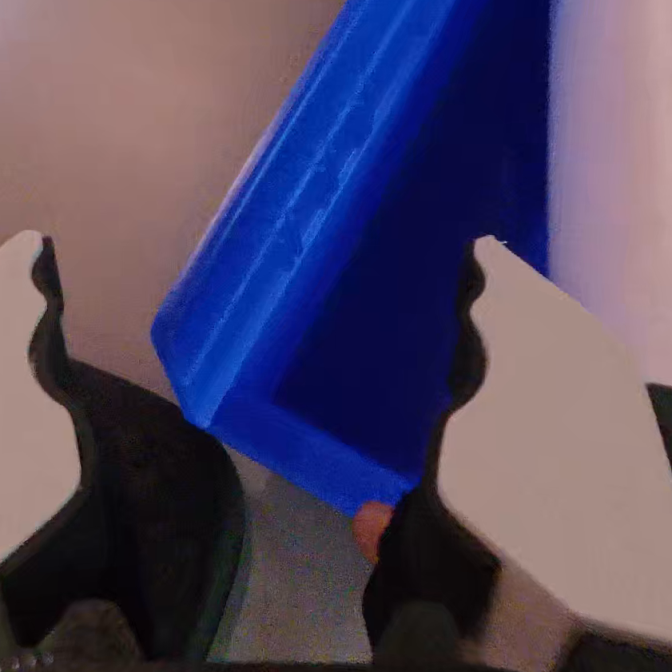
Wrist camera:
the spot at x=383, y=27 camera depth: 18 cm
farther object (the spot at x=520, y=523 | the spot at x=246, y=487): The spot at x=246, y=487
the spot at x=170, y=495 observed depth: 21 cm
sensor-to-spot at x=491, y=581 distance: 7 cm
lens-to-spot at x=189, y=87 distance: 26 cm
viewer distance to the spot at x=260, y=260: 17 cm
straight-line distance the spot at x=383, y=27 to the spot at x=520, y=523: 15 cm
